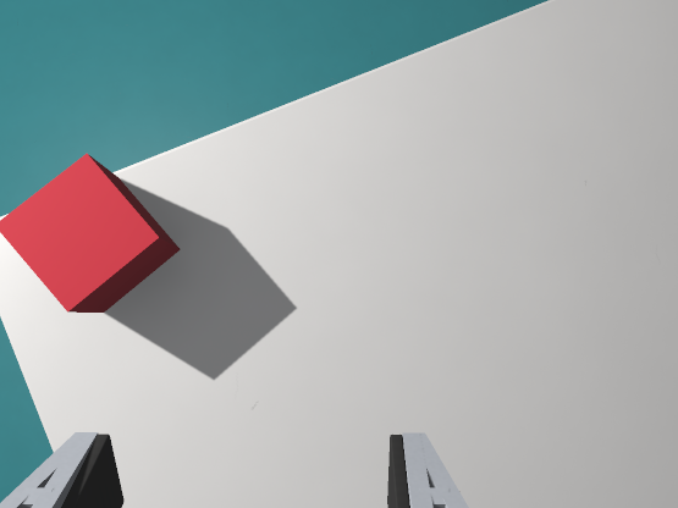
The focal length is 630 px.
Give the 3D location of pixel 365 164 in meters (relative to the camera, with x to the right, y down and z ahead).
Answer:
(0.014, -0.046, 0.318)

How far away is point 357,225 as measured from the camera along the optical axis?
12.39 inches

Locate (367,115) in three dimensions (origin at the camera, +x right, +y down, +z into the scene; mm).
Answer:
(15, -71, 321)

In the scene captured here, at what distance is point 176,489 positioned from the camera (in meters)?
0.297

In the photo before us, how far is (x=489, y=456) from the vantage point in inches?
12.10

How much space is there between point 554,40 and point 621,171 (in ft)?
0.257

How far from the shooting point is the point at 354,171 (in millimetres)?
317

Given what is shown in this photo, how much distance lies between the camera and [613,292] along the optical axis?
1.048 feet

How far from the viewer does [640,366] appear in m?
0.316

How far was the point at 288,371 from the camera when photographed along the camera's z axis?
305 millimetres

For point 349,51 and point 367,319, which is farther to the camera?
point 349,51

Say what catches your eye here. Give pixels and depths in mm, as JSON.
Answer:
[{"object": "cube", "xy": [87, 237], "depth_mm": 260}]

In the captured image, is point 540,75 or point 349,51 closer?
point 540,75

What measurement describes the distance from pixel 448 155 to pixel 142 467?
214mm

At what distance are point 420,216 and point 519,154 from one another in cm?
6.2

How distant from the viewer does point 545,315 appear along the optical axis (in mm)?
316

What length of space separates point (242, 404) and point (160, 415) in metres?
0.039
